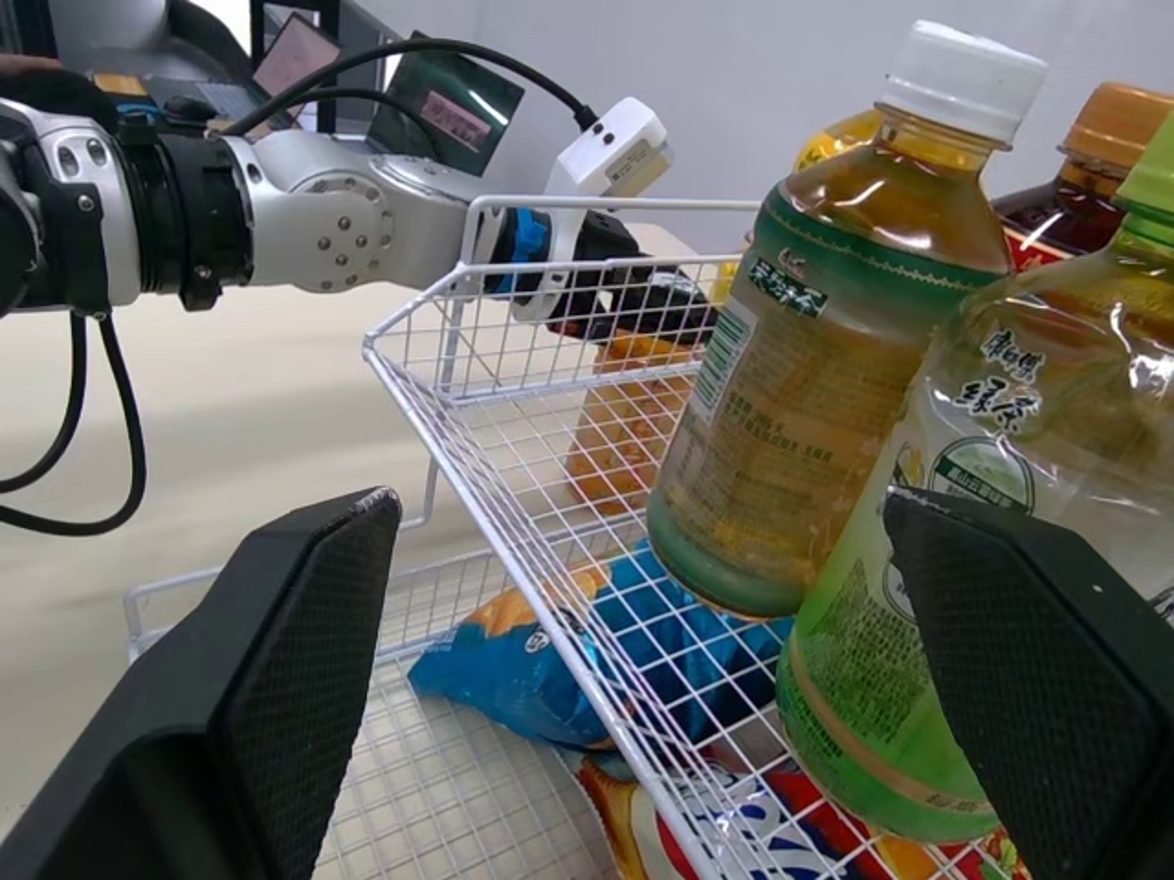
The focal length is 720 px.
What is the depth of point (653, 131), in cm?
31.9
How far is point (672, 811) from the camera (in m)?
0.12
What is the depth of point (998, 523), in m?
0.08
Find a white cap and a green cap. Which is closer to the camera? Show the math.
White cap: pixel (960, 81), depth ≈ 14.0 cm
Green cap: pixel (1147, 184), depth ≈ 11.4 cm
Comparison: 11.4 < 14.0
Answer: green cap
